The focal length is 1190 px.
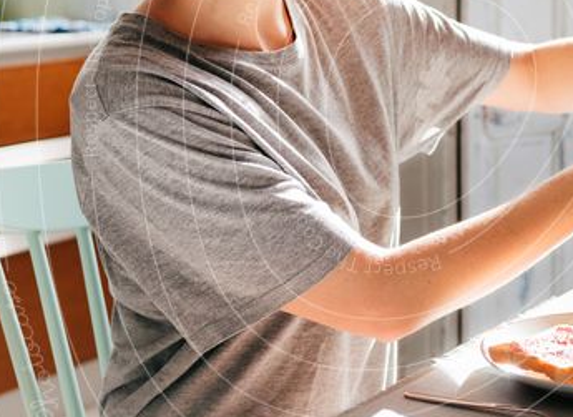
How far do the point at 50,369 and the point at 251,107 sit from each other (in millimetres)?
1504

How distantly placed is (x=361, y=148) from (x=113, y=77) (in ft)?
0.97

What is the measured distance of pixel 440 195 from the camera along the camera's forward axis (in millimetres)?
2061

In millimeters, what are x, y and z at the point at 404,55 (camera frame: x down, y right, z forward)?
(-151, 116, 1174)

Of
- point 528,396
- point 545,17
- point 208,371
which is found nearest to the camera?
point 528,396

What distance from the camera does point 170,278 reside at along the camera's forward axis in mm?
899

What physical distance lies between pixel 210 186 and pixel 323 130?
0.75 feet

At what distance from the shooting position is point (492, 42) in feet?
3.92

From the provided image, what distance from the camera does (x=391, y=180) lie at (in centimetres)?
114

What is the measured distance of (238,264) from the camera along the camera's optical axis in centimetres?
84

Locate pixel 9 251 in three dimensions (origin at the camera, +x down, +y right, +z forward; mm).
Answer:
(75, -488, 2203)

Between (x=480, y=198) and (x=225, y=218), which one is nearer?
(x=225, y=218)

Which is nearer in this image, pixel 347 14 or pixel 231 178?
pixel 231 178

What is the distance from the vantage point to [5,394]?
2256 millimetres

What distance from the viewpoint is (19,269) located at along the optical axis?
88.4 inches

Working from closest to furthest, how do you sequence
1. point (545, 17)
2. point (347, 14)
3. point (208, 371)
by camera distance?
1. point (208, 371)
2. point (347, 14)
3. point (545, 17)

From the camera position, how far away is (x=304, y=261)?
82 centimetres

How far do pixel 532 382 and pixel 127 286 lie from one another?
0.35 metres

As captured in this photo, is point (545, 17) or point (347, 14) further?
point (545, 17)

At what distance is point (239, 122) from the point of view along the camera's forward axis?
913mm

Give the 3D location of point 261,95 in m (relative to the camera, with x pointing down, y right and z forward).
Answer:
(-0.09, -0.02, 1.00)

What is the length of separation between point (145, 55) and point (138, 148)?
3.1 inches

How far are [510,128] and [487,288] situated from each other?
1.17 meters
